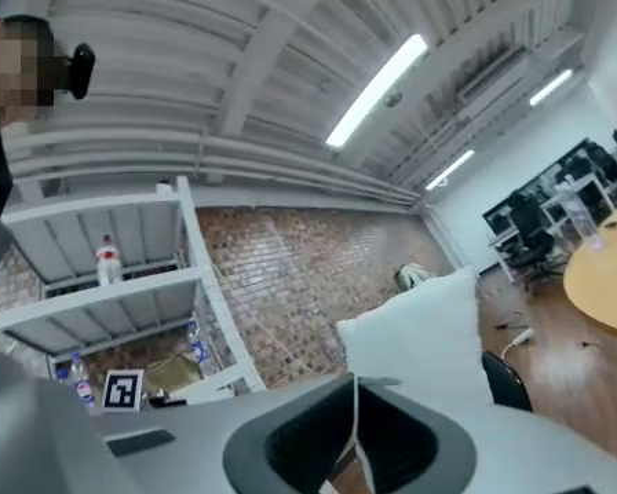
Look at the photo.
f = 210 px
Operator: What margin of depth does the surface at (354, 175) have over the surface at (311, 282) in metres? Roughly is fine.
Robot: 0.9 m
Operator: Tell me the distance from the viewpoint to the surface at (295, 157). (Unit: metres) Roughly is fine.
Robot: 2.2 m
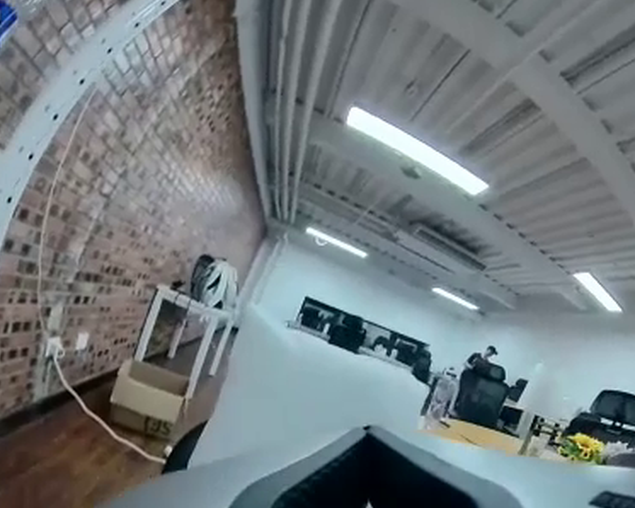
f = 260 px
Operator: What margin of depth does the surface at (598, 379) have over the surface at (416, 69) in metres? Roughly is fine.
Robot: 0.4 m
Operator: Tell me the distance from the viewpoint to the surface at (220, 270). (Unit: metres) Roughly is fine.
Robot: 2.2 m
